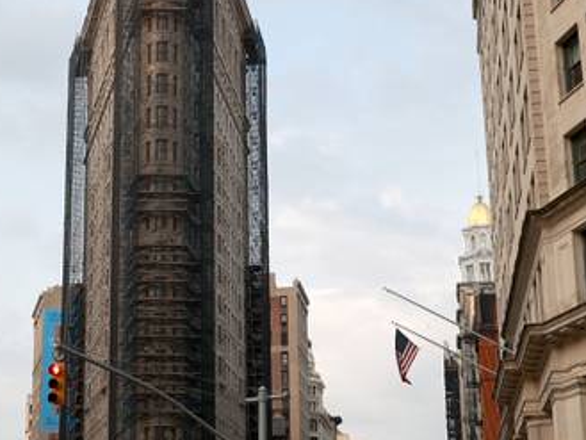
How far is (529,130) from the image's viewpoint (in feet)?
162

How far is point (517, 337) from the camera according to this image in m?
57.4

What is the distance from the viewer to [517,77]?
54648 mm

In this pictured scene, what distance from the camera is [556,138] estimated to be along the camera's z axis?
46.0m

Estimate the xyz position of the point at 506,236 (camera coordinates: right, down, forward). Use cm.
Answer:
(1217, 95, 7102)

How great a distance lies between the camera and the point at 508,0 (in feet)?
184

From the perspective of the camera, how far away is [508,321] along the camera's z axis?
224 feet

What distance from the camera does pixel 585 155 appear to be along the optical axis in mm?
44670

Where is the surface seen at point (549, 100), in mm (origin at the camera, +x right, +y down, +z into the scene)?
(9483, -4388, 46395)

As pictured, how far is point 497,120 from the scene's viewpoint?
70.6 m

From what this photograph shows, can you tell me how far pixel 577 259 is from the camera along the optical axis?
43622 millimetres

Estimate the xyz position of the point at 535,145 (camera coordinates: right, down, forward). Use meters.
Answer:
(9.27, -2.84, 47.92)
